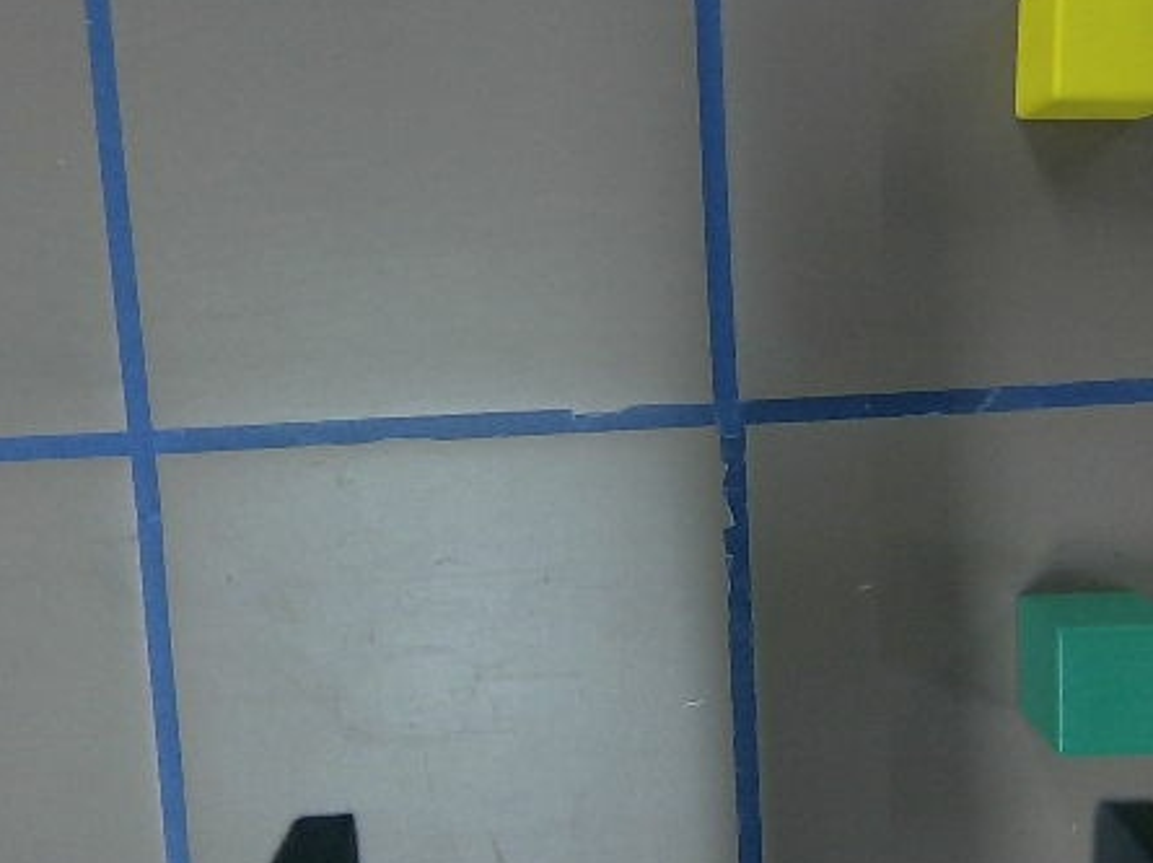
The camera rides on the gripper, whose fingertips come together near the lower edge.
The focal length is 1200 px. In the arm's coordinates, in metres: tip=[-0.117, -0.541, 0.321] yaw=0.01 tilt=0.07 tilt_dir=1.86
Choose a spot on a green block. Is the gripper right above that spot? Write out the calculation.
Green block: pixel (1102, 656)
Spot straight below the gripper: (676, 505)
Gap right in the image: about 0.153 m
Gap up in the image: about -0.052 m
Image right, in the arm's axes = (cos(yaw), sin(yaw)) = (cos(0.01), sin(0.01)) = (1.000, 0.010)
Image up, in the arm's axes = (-sin(yaw), cos(yaw)) = (-0.010, 1.000)
Move = gap right * image right + gap up * image up = 0.153 * (1.000, 0.010) + (-0.052) * (-0.010, 1.000) = (0.154, -0.050) m
Target = tip + move = (-0.117, -0.541) + (0.154, -0.050) = (0.037, -0.591) m
Distance to move = sqrt(0.154^2 + (-0.050)^2) = 0.162 m
Lined up (within 0.02 m)? 0.162 >= 0.02, so no
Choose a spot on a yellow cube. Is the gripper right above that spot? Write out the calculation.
Yellow cube: pixel (1110, 22)
Spot straight below the gripper: (676, 505)
Gap right in the image: about 0.153 m
Gap up in the image: about 0.174 m
Image right, in the arm's axes = (cos(yaw), sin(yaw)) = (cos(0.01), sin(0.01)) = (1.000, 0.010)
Image up, in the arm's axes = (-sin(yaw), cos(yaw)) = (-0.010, 1.000)
Move = gap right * image right + gap up * image up = 0.153 * (1.000, 0.010) + 0.174 * (-0.010, 1.000) = (0.151, 0.176) m
Target = tip + move = (-0.117, -0.541) + (0.151, 0.176) = (0.034, -0.365) m
Distance to move = sqrt(0.151^2 + 0.176^2) = 0.232 m
Lined up (within 0.02 m)? 0.232 >= 0.02, so no
